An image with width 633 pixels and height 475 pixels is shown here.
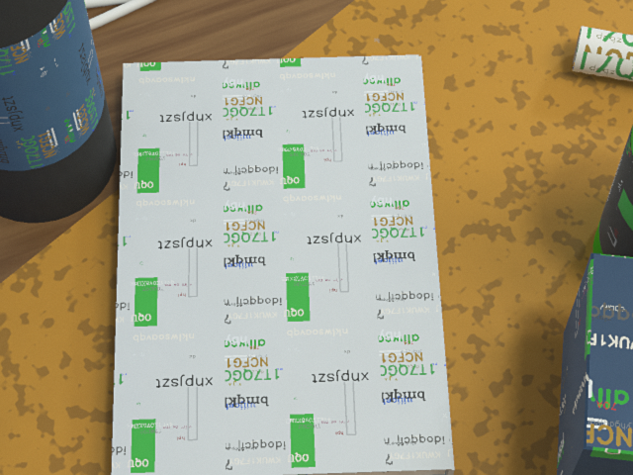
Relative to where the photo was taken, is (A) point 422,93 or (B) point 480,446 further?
(A) point 422,93

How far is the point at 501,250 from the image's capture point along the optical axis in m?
0.583

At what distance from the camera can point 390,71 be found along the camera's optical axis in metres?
0.607

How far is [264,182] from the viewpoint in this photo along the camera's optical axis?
0.583 metres

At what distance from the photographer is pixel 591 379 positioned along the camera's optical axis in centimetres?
48.7

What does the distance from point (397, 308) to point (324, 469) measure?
0.220ft

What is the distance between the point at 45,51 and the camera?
0.501 meters

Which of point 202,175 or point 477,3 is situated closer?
point 202,175

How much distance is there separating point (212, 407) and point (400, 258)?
9.0 cm

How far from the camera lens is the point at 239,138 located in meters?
0.592

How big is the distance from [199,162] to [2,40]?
12.1cm

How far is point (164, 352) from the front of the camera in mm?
550

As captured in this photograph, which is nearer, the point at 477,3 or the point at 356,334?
the point at 356,334

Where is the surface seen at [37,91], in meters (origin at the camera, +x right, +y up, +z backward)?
(-0.094, 0.049, -0.515)

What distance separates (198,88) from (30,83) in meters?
0.106

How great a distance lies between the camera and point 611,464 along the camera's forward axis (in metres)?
0.486

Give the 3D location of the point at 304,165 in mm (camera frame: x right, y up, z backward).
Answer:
(-5, 27, -587)
